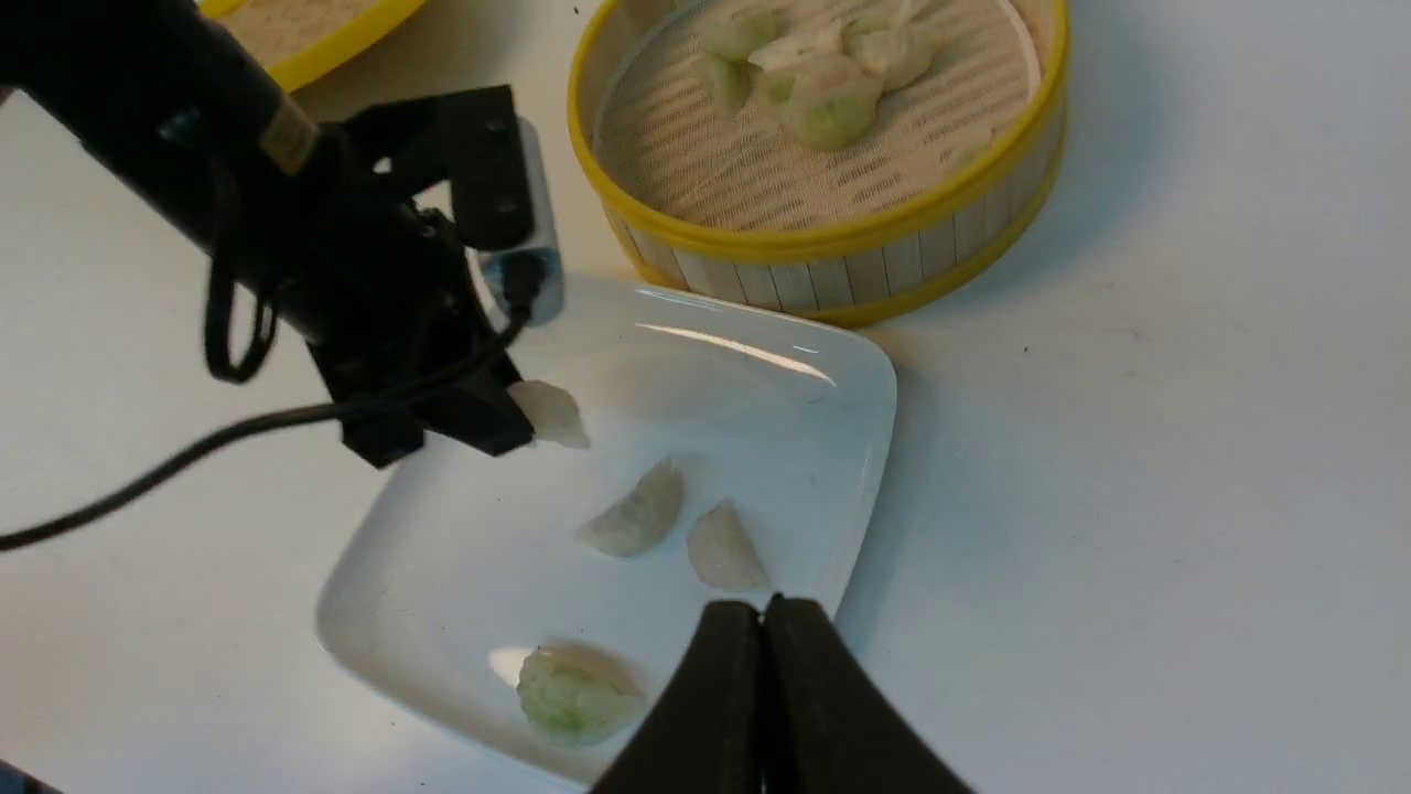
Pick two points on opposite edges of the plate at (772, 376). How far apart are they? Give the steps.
Physical size ≈ 24.1 cm
Edge pixels: (486, 746), (757, 310)
Size in the image = sqrt((757 - 486)^2 + (746 - 310)^2) = 513 px
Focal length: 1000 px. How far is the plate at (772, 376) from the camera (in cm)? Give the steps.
Distance = focal length * physical size / size in the image = 1000 * 24.1 / 513 = 47.0 cm
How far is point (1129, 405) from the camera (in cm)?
45.8
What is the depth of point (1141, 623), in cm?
41.1
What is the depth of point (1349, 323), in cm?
45.3
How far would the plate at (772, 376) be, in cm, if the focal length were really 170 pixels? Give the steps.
Distance = focal length * physical size / size in the image = 170 * 24.1 / 513 = 8.0 cm
